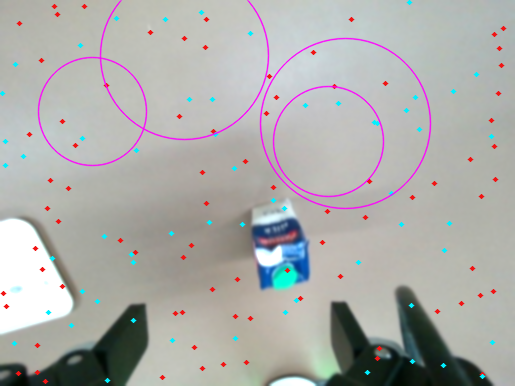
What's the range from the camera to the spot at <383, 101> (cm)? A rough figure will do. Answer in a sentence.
In camera coordinates, the spot at <383, 101> has a depth of 53 cm.
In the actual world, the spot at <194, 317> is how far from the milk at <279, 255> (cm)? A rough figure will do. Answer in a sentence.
The Euclidean distance from the spot at <194, 317> to the milk at <279, 255> measures 33 cm.
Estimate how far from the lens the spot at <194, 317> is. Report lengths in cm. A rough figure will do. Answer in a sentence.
The estimated depth of the spot at <194, 317> from the camera is 65 cm.
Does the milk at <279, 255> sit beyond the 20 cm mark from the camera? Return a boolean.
true
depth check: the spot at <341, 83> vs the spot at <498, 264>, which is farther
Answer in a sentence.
Ranking the spot at <341, 83> and the spot at <498, 264> by depth, the farther comes out as the spot at <498, 264>.
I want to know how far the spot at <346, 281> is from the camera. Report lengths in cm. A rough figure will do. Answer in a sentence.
The camera is separated from the spot at <346, 281> by 63 cm.
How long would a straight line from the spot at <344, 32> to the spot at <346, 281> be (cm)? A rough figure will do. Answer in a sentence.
The spot at <344, 32> and the spot at <346, 281> sit about 46 cm from each other.
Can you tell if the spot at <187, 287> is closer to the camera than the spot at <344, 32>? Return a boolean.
false
